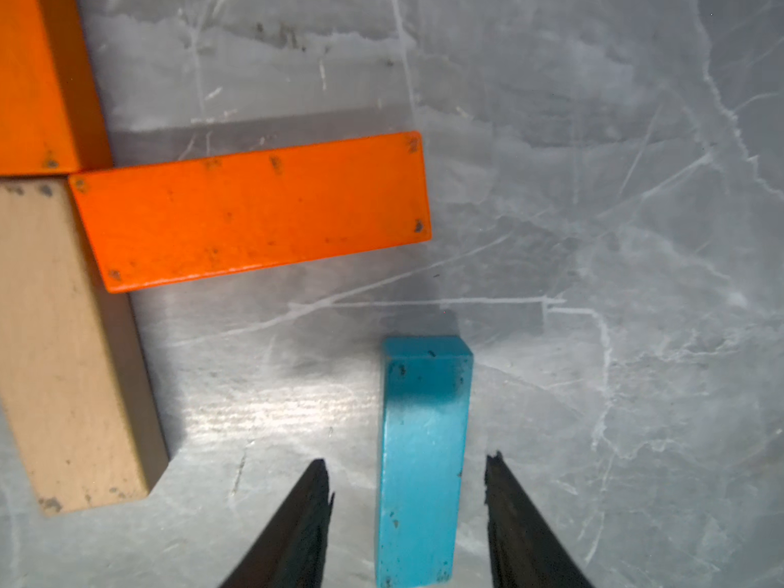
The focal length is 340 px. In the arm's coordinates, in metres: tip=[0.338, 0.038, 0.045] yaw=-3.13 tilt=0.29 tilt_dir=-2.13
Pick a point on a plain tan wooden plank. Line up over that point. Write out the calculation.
Plain tan wooden plank: pixel (46, 343)
Where the gripper would land: (402, 434)
Offset right in the picture ≈ -0.097 m
Offset up in the picture ≈ 0.035 m
Picture right, in the arm's axes = (cos(yaw), sin(yaw)) = (cos(-3.13), sin(-3.13)) = (-1.000, -0.012)
Picture up, in the arm's axes = (-sin(yaw), cos(yaw)) = (0.012, -1.000)
Move = offset right × picture right + offset up × picture up = -0.097 × (-1.000, -0.012) + 0.035 × (0.012, -1.000) = (0.097, -0.034) m
Goal = tip + move = (0.338, 0.038) + (0.097, -0.034) = (0.435, 0.004) m
Length of the move = √(0.097² + (-0.034)²) = 0.103 m
Lined up before moving (within 0.02 m)? 0.103 ≥ 0.02, so no
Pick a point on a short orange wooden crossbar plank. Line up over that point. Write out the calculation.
Short orange wooden crossbar plank: pixel (252, 212)
Where the gripper would land: (402, 434)
Offset right in the picture ≈ -0.041 m
Offset up in the picture ≈ 0.067 m
Picture right, in the arm's axes = (cos(yaw), sin(yaw)) = (cos(-3.13), sin(-3.13)) = (-1.000, -0.012)
Picture up, in the arm's axes = (-sin(yaw), cos(yaw)) = (0.012, -1.000)
Move = offset right × picture right + offset up × picture up = -0.041 × (-1.000, -0.012) + 0.067 × (0.012, -1.000) = (0.042, -0.067) m
Goal = tip + move = (0.338, 0.038) + (0.042, -0.067) = (0.380, -0.029) m
Length of the move = √(0.042² + (-0.067)²) = 0.079 m
Lined up before moving (within 0.02 m)? 0.079 ≥ 0.02, so no
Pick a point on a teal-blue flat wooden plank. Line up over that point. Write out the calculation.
Teal-blue flat wooden plank: pixel (425, 397)
Where the gripper would land: (402, 434)
Offset right in the picture ≈ 0.007 m
Offset up in the picture ≈ 0.013 m
Picture right, in the arm's axes = (cos(yaw), sin(yaw)) = (cos(-3.13), sin(-3.13)) = (-1.000, -0.012)
Picture up, in the arm's axes = (-sin(yaw), cos(yaw)) = (0.012, -1.000)
Move = offset right × picture right + offset up × picture up = 0.007 × (-1.000, -0.012) + 0.013 × (0.012, -1.000) = (-0.007, -0.013) m
Goal = tip + move = (0.338, 0.038) + (-0.007, -0.013) = (0.331, 0.025) m
Length of the move = √((-0.007)² + (-0.013)²) = 0.015 m
Lined up before moving (within 0.02 m)? 0.015 < 0.02, so yes
